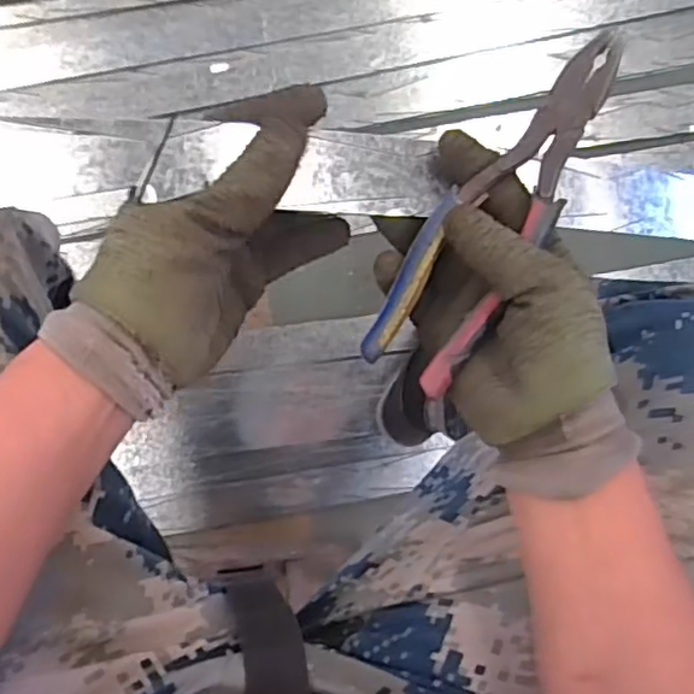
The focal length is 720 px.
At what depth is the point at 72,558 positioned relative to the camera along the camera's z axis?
382 millimetres

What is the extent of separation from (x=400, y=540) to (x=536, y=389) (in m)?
0.162

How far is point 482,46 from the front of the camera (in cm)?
87.7

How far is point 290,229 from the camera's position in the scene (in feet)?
1.309

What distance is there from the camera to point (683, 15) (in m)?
0.915

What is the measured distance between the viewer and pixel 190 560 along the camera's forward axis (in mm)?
825

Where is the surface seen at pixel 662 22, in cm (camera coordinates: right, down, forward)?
(41.2, -42.5, 91.1)

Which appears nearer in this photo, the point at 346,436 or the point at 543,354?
the point at 543,354

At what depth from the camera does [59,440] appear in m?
0.315

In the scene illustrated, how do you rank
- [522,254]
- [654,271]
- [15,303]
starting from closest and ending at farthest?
[522,254] → [15,303] → [654,271]

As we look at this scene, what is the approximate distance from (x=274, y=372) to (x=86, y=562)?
0.481m

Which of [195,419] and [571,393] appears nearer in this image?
[571,393]

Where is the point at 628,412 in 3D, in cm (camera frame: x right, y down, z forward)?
(15.9, 3.7, 40.0)

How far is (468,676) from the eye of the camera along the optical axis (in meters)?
0.398

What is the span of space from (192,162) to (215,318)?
7.7 centimetres

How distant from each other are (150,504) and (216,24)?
0.562 m

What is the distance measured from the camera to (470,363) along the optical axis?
1.218ft

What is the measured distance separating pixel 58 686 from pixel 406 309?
252 mm

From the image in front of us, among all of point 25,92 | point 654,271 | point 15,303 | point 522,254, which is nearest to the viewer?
point 522,254

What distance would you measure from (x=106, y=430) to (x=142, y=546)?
0.122 m

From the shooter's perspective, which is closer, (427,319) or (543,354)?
(543,354)

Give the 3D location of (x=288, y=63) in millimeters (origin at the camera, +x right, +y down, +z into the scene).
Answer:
(-69, -336, 844)

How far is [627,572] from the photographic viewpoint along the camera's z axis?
1.098 ft
